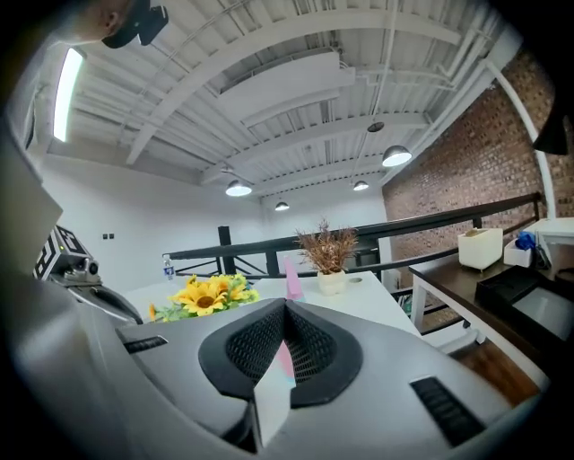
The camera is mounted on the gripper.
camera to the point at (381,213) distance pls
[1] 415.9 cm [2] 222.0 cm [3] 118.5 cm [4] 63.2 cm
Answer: [1]
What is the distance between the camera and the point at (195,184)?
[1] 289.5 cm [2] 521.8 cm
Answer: [1]
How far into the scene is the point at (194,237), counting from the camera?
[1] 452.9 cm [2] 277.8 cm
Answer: [2]
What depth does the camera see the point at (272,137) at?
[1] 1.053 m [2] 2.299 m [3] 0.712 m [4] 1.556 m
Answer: [2]
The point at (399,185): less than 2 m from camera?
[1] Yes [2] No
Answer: [2]
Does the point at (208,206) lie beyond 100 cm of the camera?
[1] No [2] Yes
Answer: [2]
